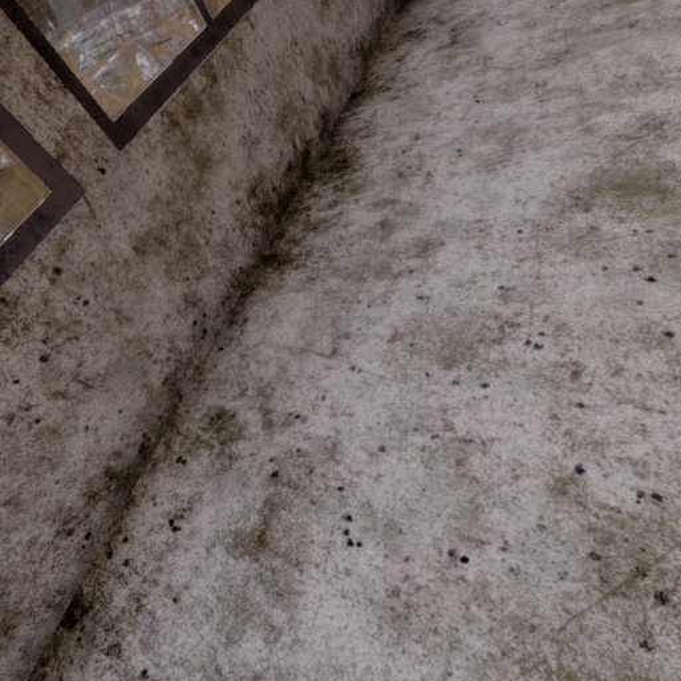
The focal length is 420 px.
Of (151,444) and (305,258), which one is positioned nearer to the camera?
(151,444)

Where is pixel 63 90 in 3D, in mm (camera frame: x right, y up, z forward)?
(-853, 767, 1215)

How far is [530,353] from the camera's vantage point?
1.37m

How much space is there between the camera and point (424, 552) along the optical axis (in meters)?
1.17

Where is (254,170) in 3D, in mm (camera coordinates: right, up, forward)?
(-428, 838, 2019)

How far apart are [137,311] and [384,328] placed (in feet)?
3.03

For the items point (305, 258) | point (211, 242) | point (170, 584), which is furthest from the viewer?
point (305, 258)

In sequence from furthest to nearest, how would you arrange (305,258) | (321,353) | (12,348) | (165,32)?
(165,32) → (305,258) → (321,353) → (12,348)

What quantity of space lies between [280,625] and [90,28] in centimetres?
617

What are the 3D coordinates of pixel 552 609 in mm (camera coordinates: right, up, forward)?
(473, -602, 1022)

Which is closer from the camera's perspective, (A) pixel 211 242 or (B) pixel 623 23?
(A) pixel 211 242

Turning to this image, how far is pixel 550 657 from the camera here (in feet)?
3.22

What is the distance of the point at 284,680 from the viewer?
1119 mm

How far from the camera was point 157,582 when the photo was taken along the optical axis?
1375 millimetres

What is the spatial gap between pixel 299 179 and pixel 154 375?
1372 mm

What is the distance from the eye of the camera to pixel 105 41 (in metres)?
4.66

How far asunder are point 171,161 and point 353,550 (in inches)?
59.4

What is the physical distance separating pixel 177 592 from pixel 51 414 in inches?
26.7

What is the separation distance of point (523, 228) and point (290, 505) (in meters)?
1.31

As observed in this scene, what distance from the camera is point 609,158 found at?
1.69 meters

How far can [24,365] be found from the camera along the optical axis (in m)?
1.22

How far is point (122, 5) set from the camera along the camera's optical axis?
4.34 metres

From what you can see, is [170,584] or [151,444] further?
[151,444]
